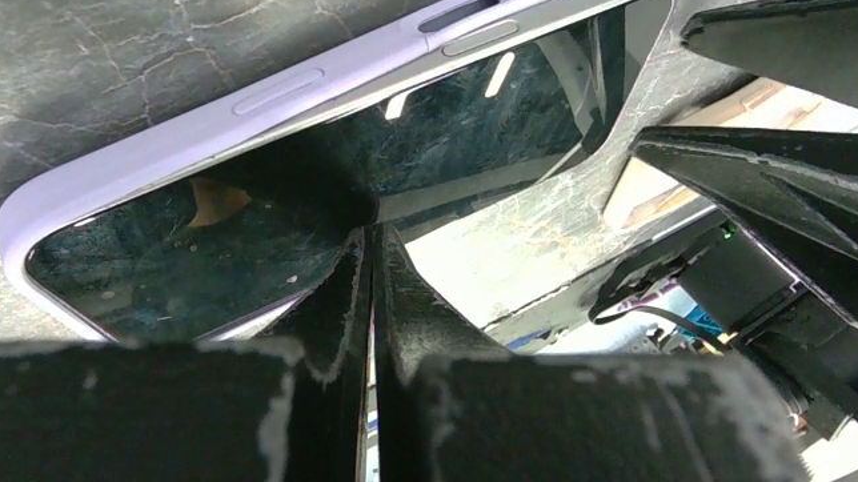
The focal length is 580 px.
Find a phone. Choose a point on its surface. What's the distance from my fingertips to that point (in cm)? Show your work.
Where the fingertips would meet: at (371, 236), depth ≈ 14.9 cm
Phone: at (172, 236), depth ≈ 11.5 cm
Forward = object depth - fingertip depth = 11.5 - 14.9 = -3.4 cm
Right of the fingertips ≈ -3.9 cm
Down from the fingertips ≈ -0.4 cm
Distance = √(forward² + right² + down²) = √((-3.4)² + (-3.9)² + (-0.4)²) = 5.2 cm
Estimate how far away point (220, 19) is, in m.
0.098
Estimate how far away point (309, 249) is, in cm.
14.4
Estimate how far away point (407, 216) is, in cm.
15.6
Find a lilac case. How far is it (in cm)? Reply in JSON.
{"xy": [113, 175], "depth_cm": 9.9}
